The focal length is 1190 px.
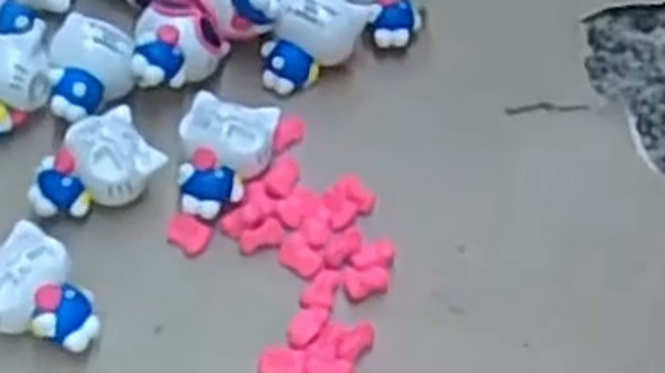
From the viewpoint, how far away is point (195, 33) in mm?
341

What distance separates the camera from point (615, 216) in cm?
32.4

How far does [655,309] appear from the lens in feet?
1.01

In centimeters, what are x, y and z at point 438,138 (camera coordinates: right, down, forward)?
(3.1, -1.4, 34.1)

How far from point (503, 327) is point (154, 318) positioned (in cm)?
8.9

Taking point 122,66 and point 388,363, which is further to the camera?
point 122,66

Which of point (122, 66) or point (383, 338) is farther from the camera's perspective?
point (122, 66)

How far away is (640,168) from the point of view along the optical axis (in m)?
0.33

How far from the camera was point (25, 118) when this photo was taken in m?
0.34

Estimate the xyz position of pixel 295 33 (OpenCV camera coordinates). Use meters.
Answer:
(-0.011, -0.045, 0.347)

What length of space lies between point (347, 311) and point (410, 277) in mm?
20

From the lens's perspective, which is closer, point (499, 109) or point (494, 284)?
point (494, 284)

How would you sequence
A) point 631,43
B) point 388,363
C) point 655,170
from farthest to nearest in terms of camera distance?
point 631,43
point 655,170
point 388,363

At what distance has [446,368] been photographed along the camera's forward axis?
0.30 m

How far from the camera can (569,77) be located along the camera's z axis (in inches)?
13.94

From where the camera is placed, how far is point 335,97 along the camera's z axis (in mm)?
351

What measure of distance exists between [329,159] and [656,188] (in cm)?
9.1

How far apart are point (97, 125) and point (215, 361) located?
7.3 cm

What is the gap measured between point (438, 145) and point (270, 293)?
0.222 ft

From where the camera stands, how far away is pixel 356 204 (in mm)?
324

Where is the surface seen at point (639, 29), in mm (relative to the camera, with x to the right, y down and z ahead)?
(97, -50, 373)

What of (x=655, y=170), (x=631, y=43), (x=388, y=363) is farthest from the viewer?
(x=631, y=43)

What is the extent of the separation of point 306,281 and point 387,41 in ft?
0.28
